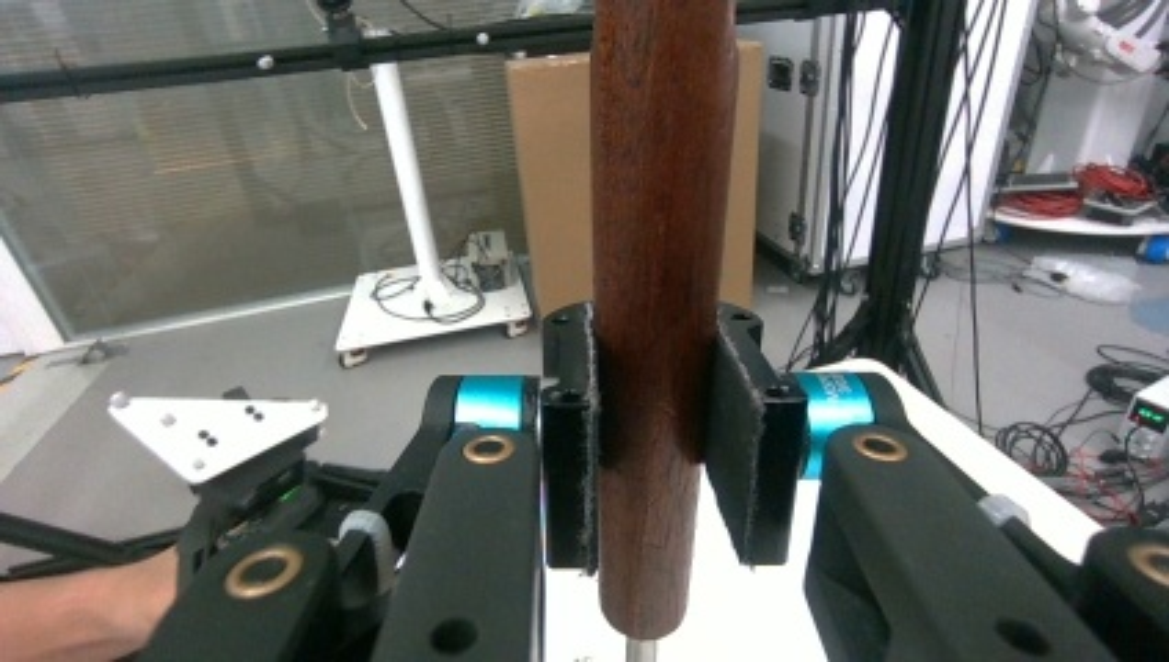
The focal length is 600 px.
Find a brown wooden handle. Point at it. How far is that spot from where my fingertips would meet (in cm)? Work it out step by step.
Where the fingertips would meet: at (631, 365), depth ≈ 11.2 cm
Brown wooden handle: at (663, 39), depth ≈ 7.2 cm
Forward = object depth − fingertip depth = 7.2 − 11.2 = -4.0 cm
Right of the fingertips ≈ 0.1 cm
Down from the fingertips ≈ -4.2 cm
Straight-line distance = √(forward² + right² + down²) = √((-4.0)² + 0.1² + (-4.2)²) = 5.8 cm
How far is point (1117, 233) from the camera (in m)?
2.233
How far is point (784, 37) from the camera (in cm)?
206.5
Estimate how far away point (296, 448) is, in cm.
29.3
